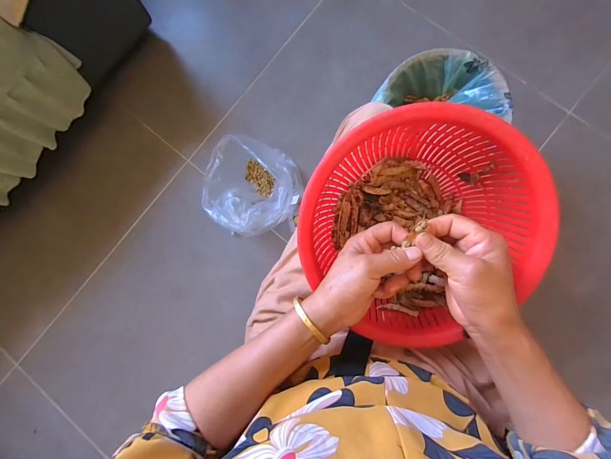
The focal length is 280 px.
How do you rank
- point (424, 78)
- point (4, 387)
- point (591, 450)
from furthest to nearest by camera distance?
point (4, 387)
point (424, 78)
point (591, 450)

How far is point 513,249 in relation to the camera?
31.8cm

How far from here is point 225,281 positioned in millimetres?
806

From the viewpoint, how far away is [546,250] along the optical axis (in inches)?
11.30

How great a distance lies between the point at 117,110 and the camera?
835 millimetres

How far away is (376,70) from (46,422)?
4.467 ft

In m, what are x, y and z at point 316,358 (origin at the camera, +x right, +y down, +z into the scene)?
(0.013, 0.150, 0.330)

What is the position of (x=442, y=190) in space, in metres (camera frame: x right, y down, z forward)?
(0.181, -0.051, 0.372)

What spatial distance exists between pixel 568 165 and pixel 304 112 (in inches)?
29.23

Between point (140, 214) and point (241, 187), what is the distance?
0.32m

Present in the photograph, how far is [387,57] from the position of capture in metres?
0.83

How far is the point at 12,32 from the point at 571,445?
3.529ft

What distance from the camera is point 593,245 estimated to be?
728 millimetres

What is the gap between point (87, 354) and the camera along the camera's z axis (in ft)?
2.60

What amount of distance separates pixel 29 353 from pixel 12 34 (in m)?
0.80

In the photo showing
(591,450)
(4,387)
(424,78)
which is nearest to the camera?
(591,450)

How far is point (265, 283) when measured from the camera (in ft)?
1.38

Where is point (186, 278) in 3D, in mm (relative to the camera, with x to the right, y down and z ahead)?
(-350, 145, 832)

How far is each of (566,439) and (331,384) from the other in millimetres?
202

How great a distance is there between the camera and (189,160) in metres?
0.85

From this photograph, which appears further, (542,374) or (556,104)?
(556,104)

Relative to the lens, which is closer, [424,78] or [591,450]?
[591,450]
